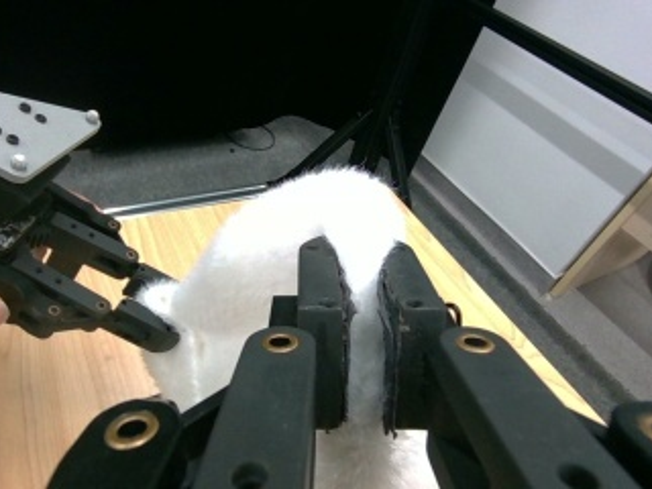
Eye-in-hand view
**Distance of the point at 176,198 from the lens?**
About 1.44 meters

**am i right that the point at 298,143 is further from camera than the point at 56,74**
Yes

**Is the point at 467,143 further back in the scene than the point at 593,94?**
Yes

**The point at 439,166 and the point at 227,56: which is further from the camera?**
The point at 439,166

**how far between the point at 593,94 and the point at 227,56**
About 1.09 meters

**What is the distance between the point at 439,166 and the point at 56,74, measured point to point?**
About 1.33 meters

